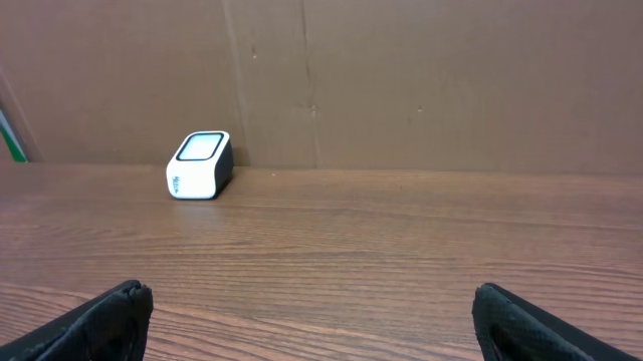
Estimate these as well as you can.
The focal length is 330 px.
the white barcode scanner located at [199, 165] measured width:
0.111 m
